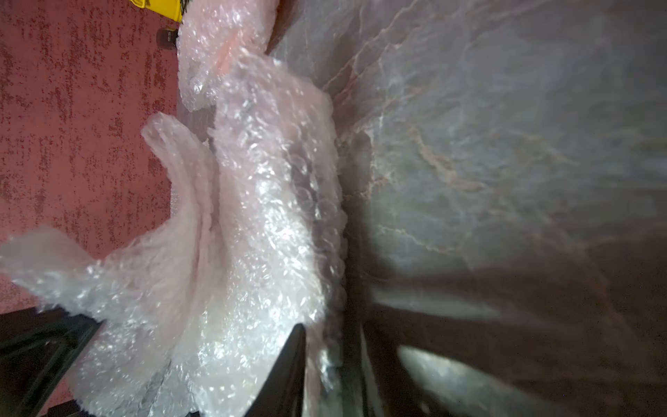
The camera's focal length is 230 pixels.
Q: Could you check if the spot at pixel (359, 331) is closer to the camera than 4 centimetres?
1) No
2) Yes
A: 1
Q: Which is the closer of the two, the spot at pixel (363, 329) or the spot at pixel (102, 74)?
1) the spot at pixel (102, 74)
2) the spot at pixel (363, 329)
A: 2
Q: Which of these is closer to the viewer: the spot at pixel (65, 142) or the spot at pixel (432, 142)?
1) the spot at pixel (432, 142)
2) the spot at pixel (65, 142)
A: 1
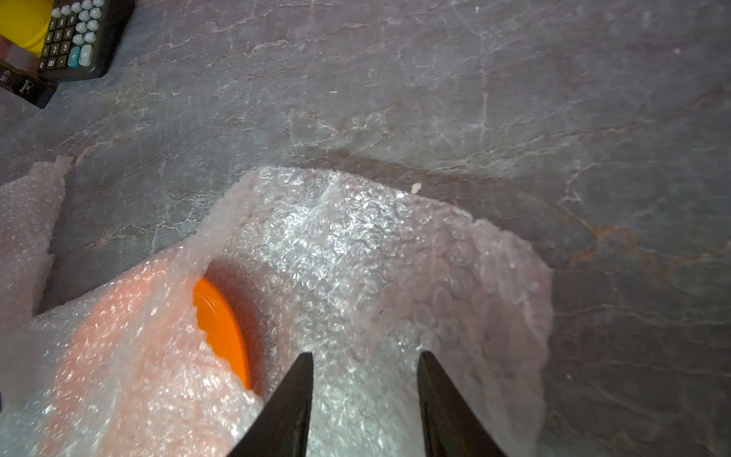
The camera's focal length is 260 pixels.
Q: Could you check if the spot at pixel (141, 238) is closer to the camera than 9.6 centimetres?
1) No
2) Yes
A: 1
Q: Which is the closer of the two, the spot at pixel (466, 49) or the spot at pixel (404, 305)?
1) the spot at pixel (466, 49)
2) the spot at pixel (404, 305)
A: 2
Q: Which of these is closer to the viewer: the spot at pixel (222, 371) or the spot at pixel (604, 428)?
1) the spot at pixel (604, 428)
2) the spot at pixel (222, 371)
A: 1
